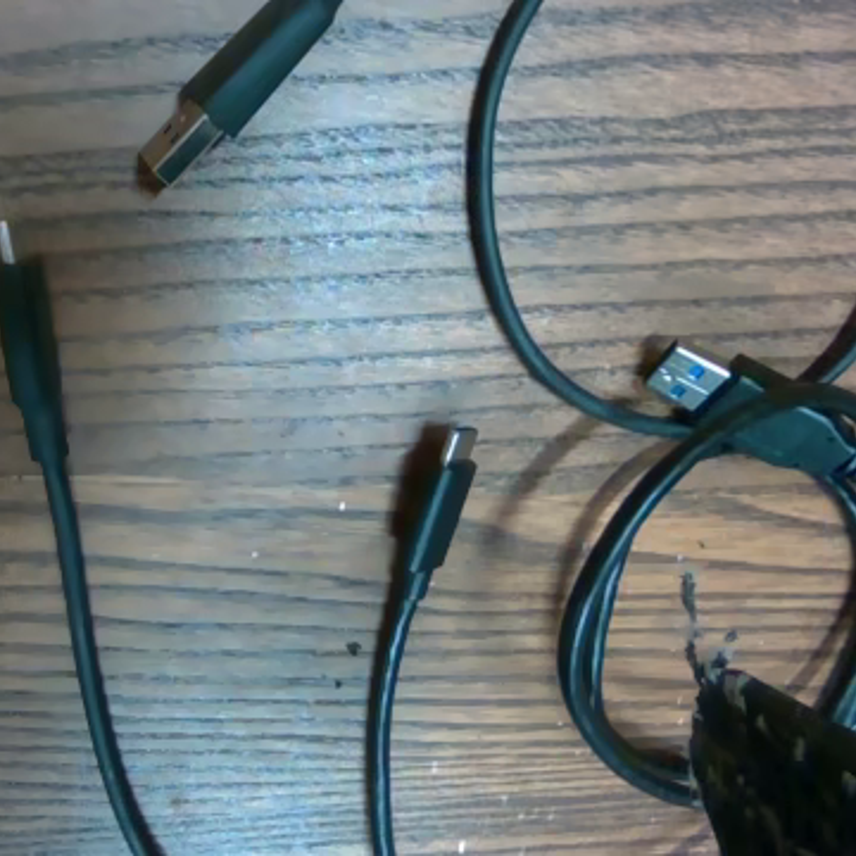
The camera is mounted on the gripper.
If the arm must stay on the far side of the silver USB plug at (203, 131) from the blue-tongued USB plug at (697, 376), which side of the silver USB plug at (203, 131) should it be on, right or left?
left
A scanner reads this picture one horizontal line at a time, beginning with the bottom line. Which of the blue-tongued USB plug at (697, 376) or the silver USB plug at (203, 131) does it reach first?
the blue-tongued USB plug
To pass between the silver USB plug at (203, 131) and the blue-tongued USB plug at (697, 376) without going around either, which side of the silver USB plug at (203, 131) should the fingers skim past, left or right?
right
If a waterline drawn on the image rose steadily from its bottom edge, which of the small plug at (20, 300) or the silver USB plug at (203, 131) would it reach last?
the silver USB plug
